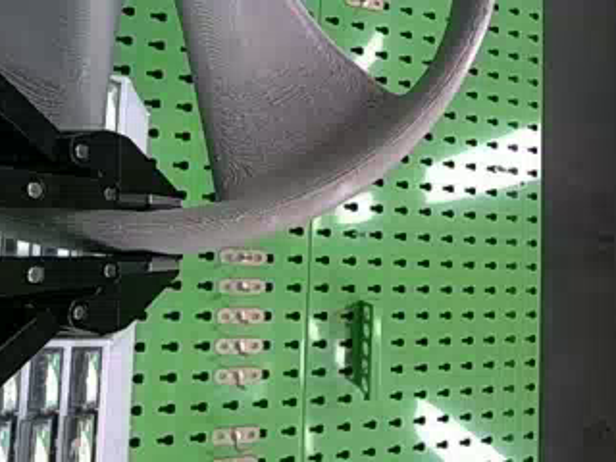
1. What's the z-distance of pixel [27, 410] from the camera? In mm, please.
~498mm
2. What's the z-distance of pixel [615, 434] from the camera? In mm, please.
~879mm
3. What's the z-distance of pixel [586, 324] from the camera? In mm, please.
~884mm
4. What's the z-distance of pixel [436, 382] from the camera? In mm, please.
~747mm
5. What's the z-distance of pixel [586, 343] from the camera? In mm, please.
~881mm
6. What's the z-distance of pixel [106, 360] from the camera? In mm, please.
~524mm
